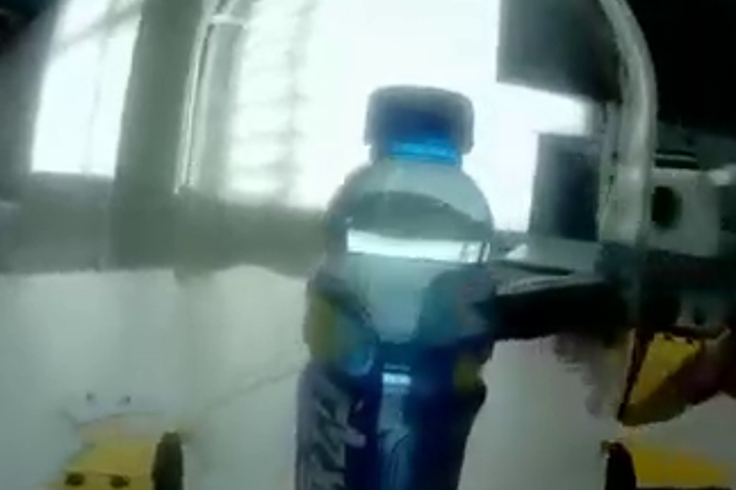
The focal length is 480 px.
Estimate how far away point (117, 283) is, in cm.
86.6
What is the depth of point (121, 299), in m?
0.745
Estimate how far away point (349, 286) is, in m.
0.146
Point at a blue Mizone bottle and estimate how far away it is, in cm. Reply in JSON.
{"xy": [397, 308], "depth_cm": 14.6}
